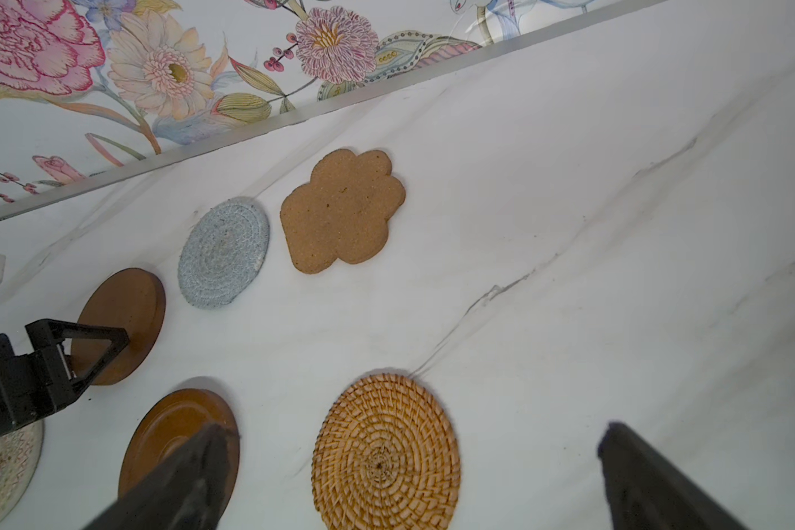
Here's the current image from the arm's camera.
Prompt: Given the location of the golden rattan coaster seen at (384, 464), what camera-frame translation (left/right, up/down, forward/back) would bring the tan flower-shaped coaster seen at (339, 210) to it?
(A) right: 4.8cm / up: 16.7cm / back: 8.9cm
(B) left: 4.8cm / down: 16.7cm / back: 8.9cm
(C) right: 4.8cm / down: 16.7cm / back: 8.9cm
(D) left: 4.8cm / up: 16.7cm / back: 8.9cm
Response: C

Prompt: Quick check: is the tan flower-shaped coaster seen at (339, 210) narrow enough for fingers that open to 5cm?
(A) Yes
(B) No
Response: B

